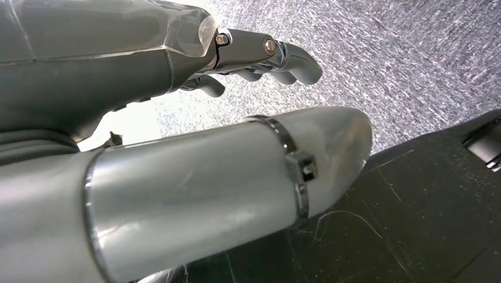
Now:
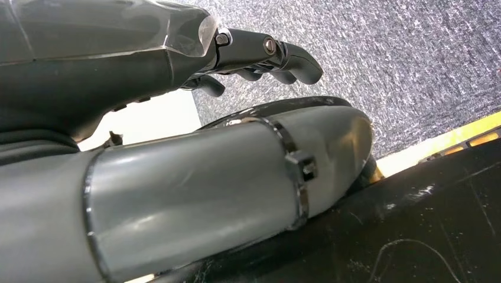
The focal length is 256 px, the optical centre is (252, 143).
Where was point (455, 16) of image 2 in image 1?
[392, 86]
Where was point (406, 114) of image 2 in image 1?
hidden
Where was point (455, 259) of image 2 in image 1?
[374, 220]
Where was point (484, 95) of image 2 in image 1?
hidden
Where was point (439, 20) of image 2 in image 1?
[382, 91]
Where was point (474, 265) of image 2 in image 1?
[388, 222]
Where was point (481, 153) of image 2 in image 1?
[386, 153]
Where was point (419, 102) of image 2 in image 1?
hidden
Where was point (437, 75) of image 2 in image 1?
[394, 134]
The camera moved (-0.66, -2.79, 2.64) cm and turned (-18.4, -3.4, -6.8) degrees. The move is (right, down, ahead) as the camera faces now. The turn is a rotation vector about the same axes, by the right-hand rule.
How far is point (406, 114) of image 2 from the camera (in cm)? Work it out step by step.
Same point in image 1: hidden, so can't triangulate
Depth ≈ 67.9 cm
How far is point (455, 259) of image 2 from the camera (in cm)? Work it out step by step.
Same point in image 1: (374, 220)
Lens distortion: small
Corrected for the turn = (374, 220) rotated by (18.4, 3.4, 6.8) degrees = (381, 151)
Disparity in y = 151 - 259 = -108 px
Pixels from centre = 151 - 143 = 8 px
Depth = (focal length × move down - pixels from centre × move ahead) / disparity = (256 × (-2.79) - 8 × 2.64) / (-108) = (-714.24 - 21.12) / (-108) = -735.36 / (-108) = 6.8 cm
